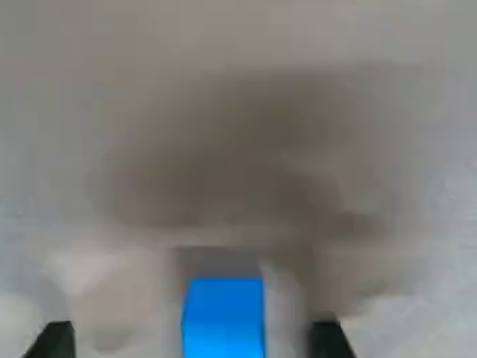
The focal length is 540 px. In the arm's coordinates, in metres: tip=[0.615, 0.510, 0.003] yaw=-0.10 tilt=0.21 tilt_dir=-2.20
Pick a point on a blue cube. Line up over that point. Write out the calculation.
Blue cube: pixel (226, 346)
Where the gripper would land: (197, 333)
Error right in the image ≈ 0.012 m
Error up in the image ≈ 0.019 m, ignoring height (the point only appears below the landing spot because of the viewpoint)
Image right, in the arm's axes = (cos(yaw), sin(yaw)) = (cos(-0.10), sin(-0.10)) = (0.995, -0.100)
Image up, in the arm's axes = (-sin(yaw), cos(yaw)) = (0.100, 0.995)
Move = error right * image right + error up * image up = 0.012 * (0.995, -0.100) + 0.019 * (0.100, 0.995) = (0.014, 0.018) m
New position = tip + move = (0.615, 0.510) + (0.014, 0.018) = (0.629, 0.528) m
Length of the move = sqrt(0.014^2 + 0.018^2) = 0.023 m
Lined up before the move (within 0.02 m)? 0.023 >= 0.02, so no
